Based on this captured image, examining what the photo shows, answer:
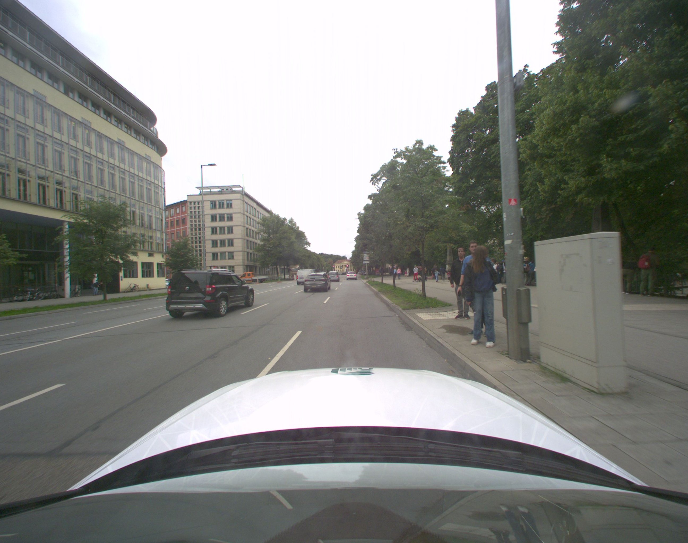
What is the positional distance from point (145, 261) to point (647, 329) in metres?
41.2

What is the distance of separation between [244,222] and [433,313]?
62774 mm

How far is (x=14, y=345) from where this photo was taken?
230 inches

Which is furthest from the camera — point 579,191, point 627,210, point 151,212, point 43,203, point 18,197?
point 151,212

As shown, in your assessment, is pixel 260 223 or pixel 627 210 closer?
pixel 627 210

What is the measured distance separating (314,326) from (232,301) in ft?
14.9

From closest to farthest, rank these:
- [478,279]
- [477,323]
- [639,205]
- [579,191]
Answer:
[478,279]
[477,323]
[579,191]
[639,205]

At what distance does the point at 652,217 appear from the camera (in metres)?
12.0

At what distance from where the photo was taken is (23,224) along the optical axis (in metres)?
23.5

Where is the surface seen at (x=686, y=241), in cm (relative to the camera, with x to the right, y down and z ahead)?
(1235, -104, 941)

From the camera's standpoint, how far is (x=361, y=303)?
37.7 feet

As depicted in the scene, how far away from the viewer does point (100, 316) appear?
10.4 m

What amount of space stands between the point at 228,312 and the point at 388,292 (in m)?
8.62

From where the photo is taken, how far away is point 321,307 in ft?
34.5

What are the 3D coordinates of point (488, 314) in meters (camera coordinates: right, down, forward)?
(2.41, 0.75, 4.43)

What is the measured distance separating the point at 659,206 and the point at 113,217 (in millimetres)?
30261

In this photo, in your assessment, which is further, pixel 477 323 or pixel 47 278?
pixel 47 278

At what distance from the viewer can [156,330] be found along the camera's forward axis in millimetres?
6927

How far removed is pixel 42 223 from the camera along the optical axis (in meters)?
23.7

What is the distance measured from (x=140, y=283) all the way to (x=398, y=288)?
105 feet

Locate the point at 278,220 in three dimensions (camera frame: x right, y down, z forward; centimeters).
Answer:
(-1704, -1188, 6217)

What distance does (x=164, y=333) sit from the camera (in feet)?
21.6
